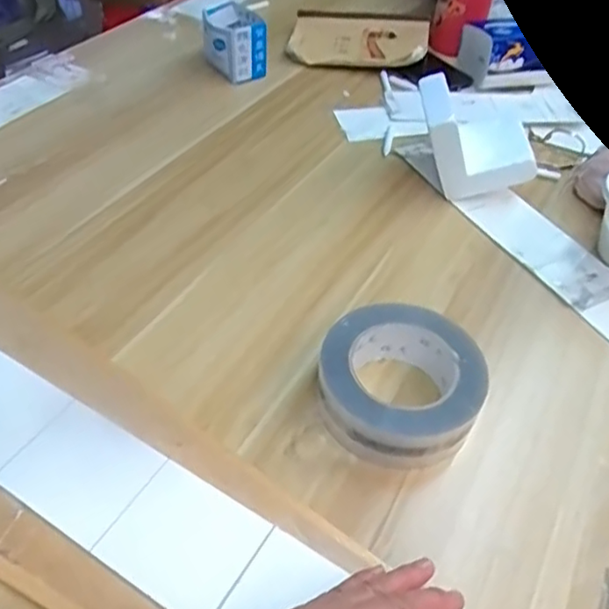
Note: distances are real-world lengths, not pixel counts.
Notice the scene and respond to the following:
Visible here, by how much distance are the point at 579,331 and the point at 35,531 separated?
460mm

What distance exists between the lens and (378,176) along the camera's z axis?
67.5 centimetres

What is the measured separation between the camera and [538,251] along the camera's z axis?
59.9 cm

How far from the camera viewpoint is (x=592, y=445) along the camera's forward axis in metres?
0.451

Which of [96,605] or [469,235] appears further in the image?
[469,235]

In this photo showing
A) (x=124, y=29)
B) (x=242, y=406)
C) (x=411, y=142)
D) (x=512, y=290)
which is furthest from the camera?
(x=124, y=29)

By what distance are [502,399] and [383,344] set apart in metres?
0.104

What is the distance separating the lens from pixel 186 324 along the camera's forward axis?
0.511 m

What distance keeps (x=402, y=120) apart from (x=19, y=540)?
24.27 inches

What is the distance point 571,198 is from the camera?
2.194 feet

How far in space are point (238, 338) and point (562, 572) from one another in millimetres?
292

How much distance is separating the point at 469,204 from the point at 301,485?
0.373 meters

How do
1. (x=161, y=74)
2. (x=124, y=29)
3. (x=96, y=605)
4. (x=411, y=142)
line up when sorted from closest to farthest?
1. (x=96, y=605)
2. (x=411, y=142)
3. (x=161, y=74)
4. (x=124, y=29)

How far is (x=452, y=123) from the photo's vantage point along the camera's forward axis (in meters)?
0.596

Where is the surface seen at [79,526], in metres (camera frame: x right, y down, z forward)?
(-0.145, 0.142, 0.383)

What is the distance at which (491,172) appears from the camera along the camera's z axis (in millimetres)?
621

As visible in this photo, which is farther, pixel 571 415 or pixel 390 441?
pixel 571 415

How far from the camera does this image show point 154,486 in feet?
1.331

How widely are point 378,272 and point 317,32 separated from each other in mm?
499

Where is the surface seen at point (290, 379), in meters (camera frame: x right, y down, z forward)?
(-0.011, 0.060, 0.478)

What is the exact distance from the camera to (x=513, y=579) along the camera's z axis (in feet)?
1.239

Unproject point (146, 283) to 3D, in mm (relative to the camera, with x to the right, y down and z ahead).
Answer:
(-141, -18, 531)

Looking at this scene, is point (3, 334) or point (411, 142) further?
point (411, 142)
